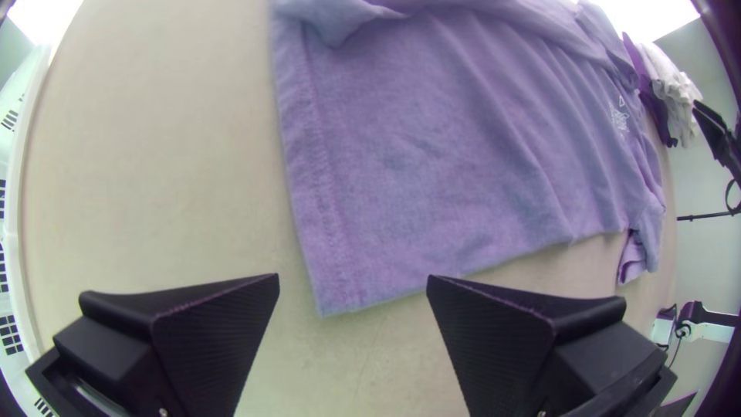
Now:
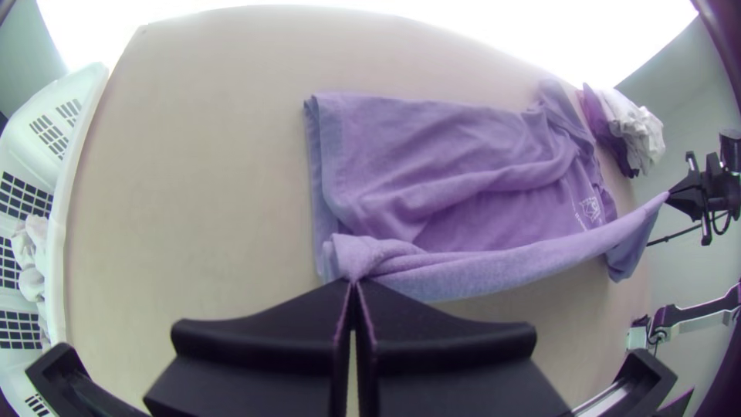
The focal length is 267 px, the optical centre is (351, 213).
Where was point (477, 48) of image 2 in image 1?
out of view
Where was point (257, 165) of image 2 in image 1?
[188, 122]
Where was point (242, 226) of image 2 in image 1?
[169, 216]
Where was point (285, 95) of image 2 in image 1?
[235, 19]
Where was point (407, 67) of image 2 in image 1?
out of view
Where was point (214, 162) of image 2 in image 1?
[138, 127]
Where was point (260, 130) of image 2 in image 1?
[196, 70]
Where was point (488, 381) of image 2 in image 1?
on the gripper
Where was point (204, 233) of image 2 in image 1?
[129, 229]
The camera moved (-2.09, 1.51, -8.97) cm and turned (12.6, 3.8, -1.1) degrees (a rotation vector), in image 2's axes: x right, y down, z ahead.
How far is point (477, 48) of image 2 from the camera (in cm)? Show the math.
Match in image 1: out of view, so can't triangulate
Estimated depth ~ 36.8 cm
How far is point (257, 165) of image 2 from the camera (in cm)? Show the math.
Match in image 1: (188, 122)
Lens distortion: too large to triangulate
Estimated depth ~ 22.0 cm
